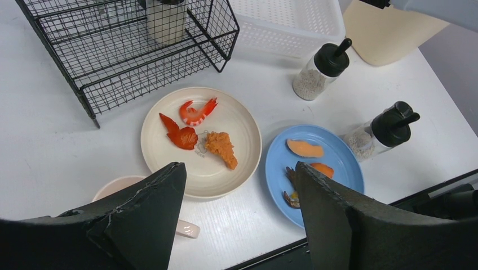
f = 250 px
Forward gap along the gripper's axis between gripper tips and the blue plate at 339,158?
That'd be 19.9 cm.
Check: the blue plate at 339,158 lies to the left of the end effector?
No.
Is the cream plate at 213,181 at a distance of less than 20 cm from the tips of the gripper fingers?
No.
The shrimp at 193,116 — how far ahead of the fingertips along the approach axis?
About 22.0 cm, forward only.
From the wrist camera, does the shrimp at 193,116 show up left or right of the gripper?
Left for the shrimp at 193,116.
